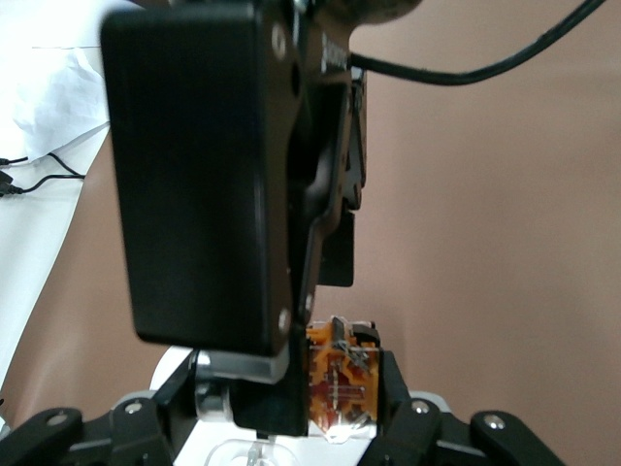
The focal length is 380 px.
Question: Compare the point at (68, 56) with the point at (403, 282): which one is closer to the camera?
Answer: the point at (403, 282)

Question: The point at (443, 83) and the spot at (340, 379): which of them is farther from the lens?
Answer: the point at (443, 83)

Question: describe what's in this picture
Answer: A wrist-camera view of black robotic hardware with a clear-and-orange component near the bottom, over a brown surface, with white material and black cables at the left.

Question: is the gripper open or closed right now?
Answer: The jaws look partly open, with a gap between the black fingers at the bottom of the frame.

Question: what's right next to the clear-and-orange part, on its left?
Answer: a black block-shaped part

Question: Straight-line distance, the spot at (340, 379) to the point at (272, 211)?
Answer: 3 inches

